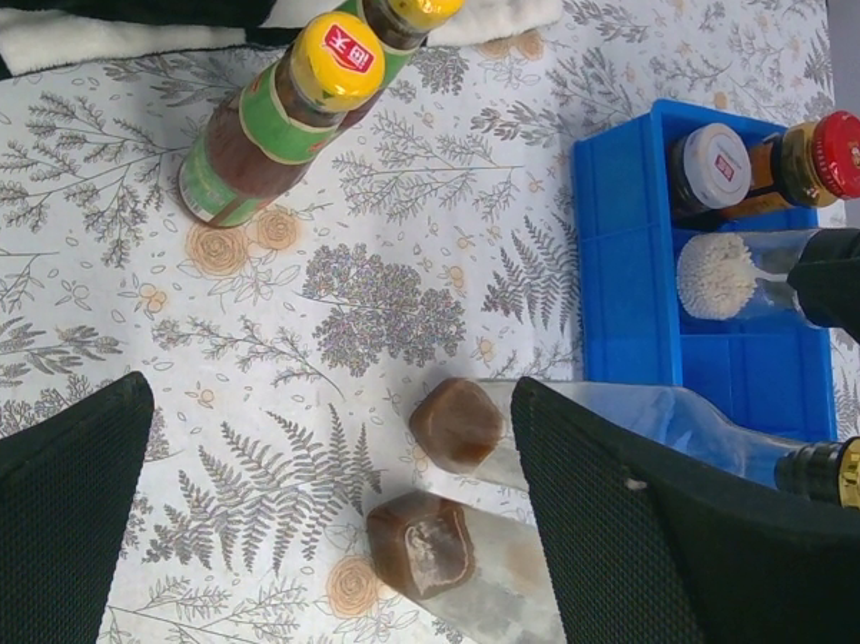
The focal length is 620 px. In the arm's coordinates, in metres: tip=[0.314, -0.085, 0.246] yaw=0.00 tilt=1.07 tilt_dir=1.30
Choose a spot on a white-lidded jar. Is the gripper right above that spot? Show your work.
White-lidded jar: at (707, 156)
Going straight down, the gripper lands at: (162, 386)
Error right in the image ≈ 0.351 m
Error up in the image ≈ 0.162 m
Image right, in the arm's axes = (cos(yaw), sin(yaw)) = (cos(0.00), sin(0.00)) = (1.000, 0.000)
Image up, in the arm's axes = (-sin(yaw), cos(yaw)) = (0.000, 1.000)
Move = error right * image right + error up * image up = 0.351 * (1.000, 0.000) + 0.162 * (0.000, 1.000) = (0.351, 0.162) m
Goal = tip + move = (0.314, -0.085) + (0.351, 0.162) = (0.665, 0.077) m
Length of the move = sqrt(0.351^2 + 0.162^2) = 0.387 m
Lined up (within 0.02 m)? 0.387 >= 0.02, so no
